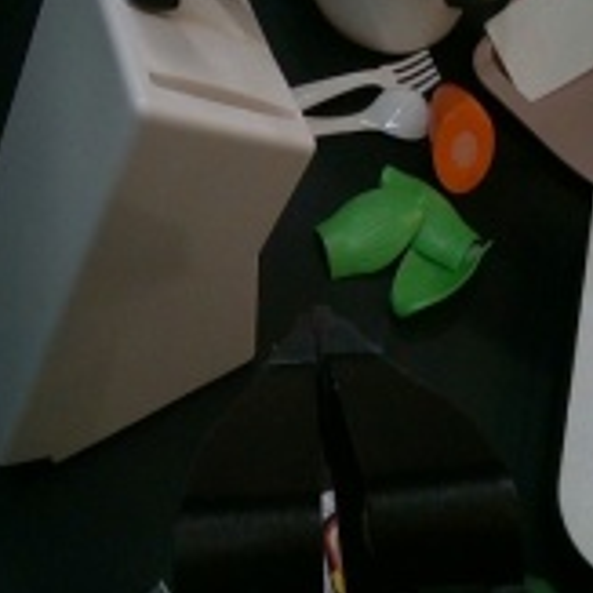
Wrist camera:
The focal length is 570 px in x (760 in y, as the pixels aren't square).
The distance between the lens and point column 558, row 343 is 0.32m.
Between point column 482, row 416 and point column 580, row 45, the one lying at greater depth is point column 580, row 45.
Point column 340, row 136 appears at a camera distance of 0.36m.
